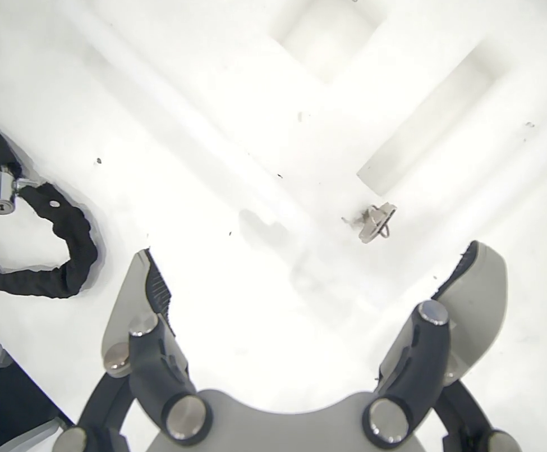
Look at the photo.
The spot at column 74, row 122 — depth?
243 millimetres

The spot at column 143, row 272 — depth?
107 millimetres

The spot at column 19, row 16 — depth?
233 millimetres

The spot at column 535, row 168 — depth?
130 millimetres

The spot at column 211, row 337 — depth?
251 millimetres

The spot at column 157, row 359 — depth?
76 millimetres

